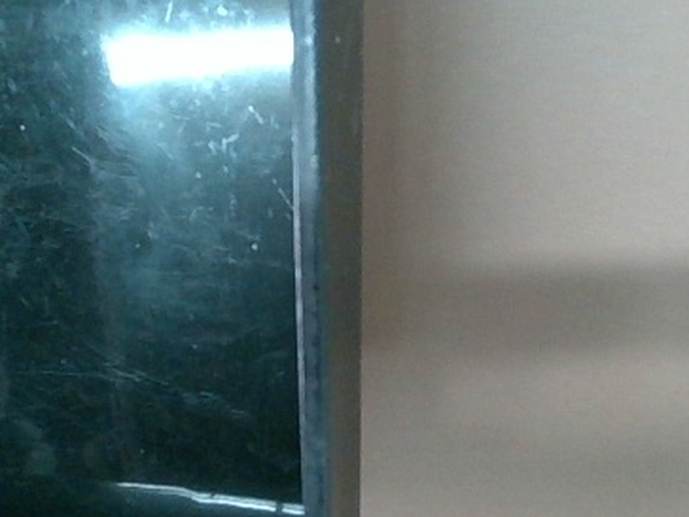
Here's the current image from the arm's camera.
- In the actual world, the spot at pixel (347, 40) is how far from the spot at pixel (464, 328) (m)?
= 0.149
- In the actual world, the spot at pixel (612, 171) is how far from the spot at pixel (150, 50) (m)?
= 0.151
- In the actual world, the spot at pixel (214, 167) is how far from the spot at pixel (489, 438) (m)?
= 0.139
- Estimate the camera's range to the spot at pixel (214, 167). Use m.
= 0.211
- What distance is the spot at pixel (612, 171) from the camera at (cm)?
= 24.6
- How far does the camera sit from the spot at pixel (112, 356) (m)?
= 0.224
